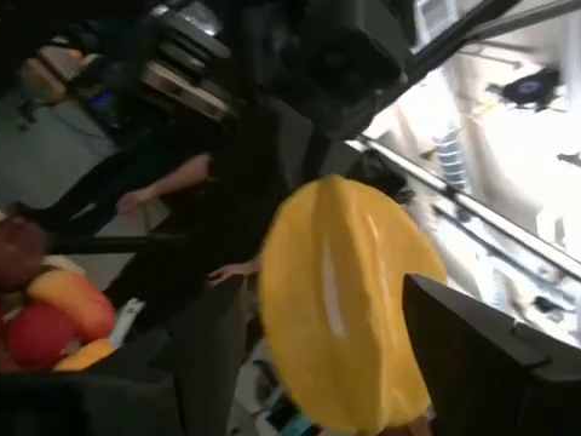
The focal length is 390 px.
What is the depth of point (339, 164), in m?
0.220
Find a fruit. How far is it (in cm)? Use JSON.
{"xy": [62, 288], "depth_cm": 46.7}
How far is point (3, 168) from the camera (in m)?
2.405
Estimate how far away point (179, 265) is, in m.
0.663
